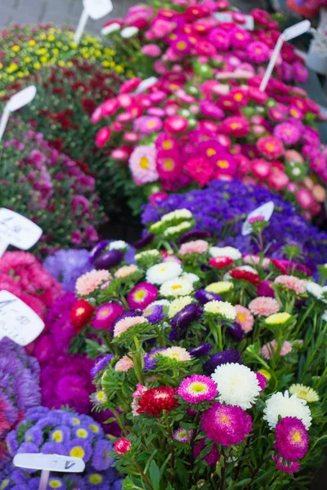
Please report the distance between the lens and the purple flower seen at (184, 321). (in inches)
44
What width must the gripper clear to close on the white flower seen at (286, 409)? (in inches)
2
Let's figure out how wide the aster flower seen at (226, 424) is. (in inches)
2
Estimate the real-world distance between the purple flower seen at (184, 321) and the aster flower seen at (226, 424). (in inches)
9
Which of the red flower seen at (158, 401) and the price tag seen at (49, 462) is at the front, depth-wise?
red flower
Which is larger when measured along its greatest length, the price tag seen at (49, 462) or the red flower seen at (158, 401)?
price tag
